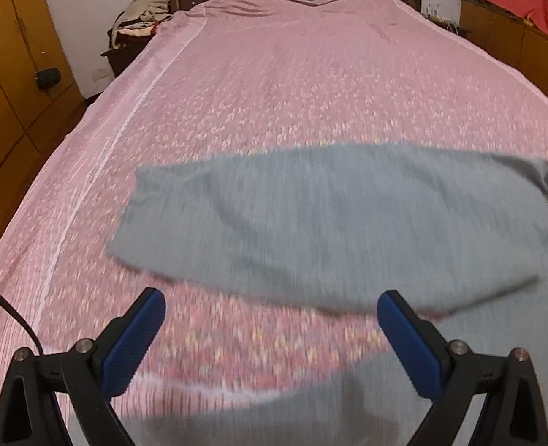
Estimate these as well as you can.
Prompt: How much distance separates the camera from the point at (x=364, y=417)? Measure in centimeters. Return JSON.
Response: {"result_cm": 12.4}

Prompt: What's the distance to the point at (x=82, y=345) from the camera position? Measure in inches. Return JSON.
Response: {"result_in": 2.4}

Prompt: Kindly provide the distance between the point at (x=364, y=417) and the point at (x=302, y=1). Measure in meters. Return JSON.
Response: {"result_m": 1.698}

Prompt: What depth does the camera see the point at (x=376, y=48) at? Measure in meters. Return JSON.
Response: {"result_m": 0.538}

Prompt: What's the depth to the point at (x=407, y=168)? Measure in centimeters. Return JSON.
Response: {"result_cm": 25.4}

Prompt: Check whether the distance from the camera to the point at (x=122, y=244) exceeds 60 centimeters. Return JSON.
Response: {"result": false}

